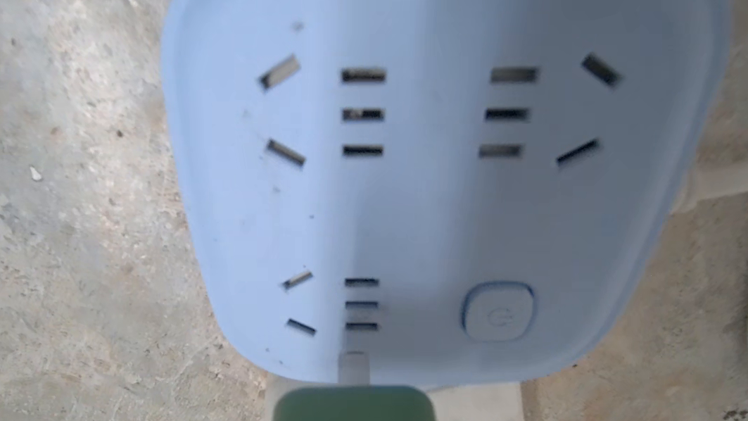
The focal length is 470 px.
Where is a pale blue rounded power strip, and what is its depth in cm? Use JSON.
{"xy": [442, 79], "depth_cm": 8.2}
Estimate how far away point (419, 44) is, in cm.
7.9
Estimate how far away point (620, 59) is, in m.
0.08
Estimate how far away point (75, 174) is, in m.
0.12
